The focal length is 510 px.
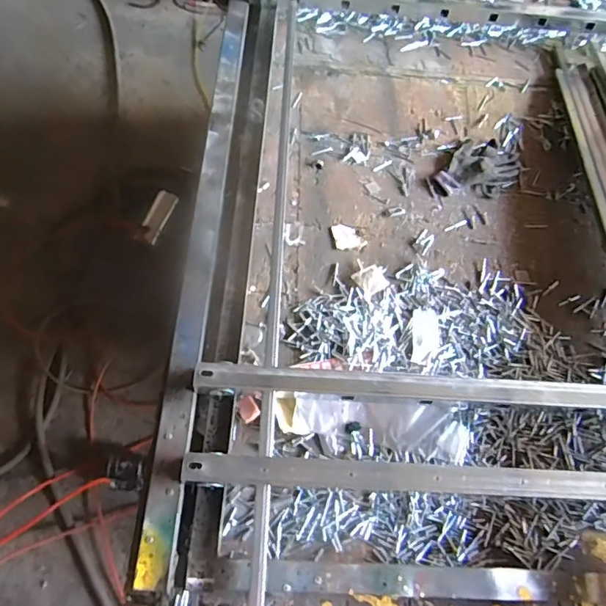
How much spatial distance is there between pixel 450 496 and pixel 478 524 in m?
0.059

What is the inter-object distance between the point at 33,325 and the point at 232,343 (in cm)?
103.1

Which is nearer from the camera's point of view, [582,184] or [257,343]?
[257,343]

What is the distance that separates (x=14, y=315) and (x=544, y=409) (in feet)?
4.988

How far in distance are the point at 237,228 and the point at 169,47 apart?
1.741 metres

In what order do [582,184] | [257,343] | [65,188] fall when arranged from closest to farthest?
1. [257,343]
2. [582,184]
3. [65,188]

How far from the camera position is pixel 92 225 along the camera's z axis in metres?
1.805

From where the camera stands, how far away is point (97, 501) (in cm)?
138.0

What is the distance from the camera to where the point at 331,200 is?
3.565ft

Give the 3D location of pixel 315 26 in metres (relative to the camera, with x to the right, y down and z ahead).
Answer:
(0.034, -0.740, 1.353)

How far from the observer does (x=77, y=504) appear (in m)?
1.377

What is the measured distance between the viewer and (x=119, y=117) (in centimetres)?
211.3

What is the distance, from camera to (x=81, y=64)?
7.349ft

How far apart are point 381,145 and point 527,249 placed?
40.0 centimetres

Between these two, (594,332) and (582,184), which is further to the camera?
(582,184)

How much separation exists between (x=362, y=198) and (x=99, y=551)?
1.132 metres

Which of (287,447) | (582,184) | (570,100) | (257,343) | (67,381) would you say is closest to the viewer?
(287,447)

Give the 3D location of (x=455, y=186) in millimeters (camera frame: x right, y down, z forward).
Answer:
(339, -258, 1122)

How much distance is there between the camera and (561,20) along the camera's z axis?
1.394 meters

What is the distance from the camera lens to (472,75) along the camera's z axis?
1.299 metres

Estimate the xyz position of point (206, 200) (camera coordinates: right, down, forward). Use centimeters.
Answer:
(-18.7, -19.9, 98.3)

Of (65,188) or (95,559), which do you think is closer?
(95,559)

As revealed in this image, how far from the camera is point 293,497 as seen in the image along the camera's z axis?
79.8 centimetres
